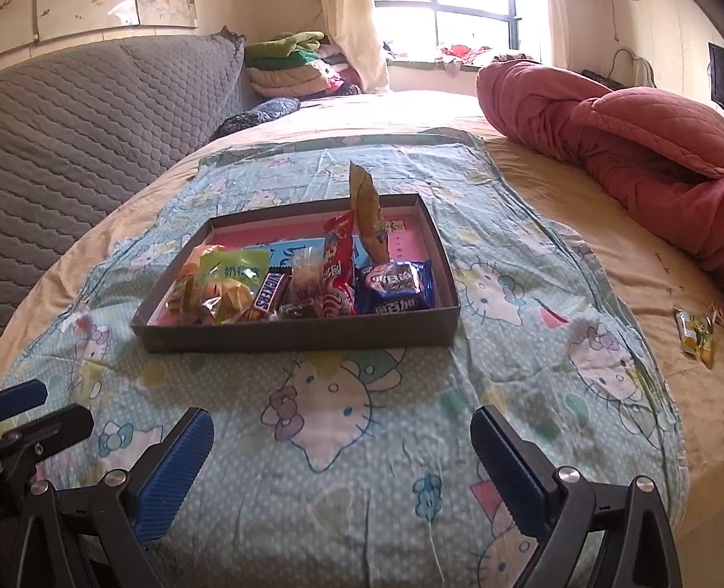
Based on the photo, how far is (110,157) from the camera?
0.608m

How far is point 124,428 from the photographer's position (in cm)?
18.7

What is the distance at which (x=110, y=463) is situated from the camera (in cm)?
15.9

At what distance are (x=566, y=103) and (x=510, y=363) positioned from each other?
28.71 inches

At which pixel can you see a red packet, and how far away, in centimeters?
(339,262), 26.6 centimeters

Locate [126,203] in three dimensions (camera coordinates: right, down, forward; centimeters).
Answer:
(-60.0, -25.0, 62.6)

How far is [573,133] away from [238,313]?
0.790 m

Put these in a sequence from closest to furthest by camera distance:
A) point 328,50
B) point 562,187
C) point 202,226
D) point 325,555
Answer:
point 325,555 < point 202,226 < point 562,187 < point 328,50

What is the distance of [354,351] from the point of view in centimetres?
24.9

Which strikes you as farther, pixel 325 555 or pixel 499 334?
pixel 499 334

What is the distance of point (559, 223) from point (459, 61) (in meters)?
2.798

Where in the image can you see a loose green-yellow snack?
(694, 329)

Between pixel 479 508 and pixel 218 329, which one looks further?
pixel 218 329

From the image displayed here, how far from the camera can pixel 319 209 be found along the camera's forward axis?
0.415 metres

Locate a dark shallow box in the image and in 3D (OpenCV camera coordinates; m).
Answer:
[296, 337], at (-0.051, 0.034, 0.243)

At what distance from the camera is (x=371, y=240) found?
1.002 feet

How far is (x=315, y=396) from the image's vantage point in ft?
0.711

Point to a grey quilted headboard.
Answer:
(40, 138)

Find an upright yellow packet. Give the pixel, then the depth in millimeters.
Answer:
(366, 211), 283 millimeters

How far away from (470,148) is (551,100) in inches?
10.79

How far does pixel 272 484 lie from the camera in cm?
16.4

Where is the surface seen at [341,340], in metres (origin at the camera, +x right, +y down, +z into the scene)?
(-0.016, 0.036, 0.244)

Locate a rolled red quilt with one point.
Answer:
[629, 138]
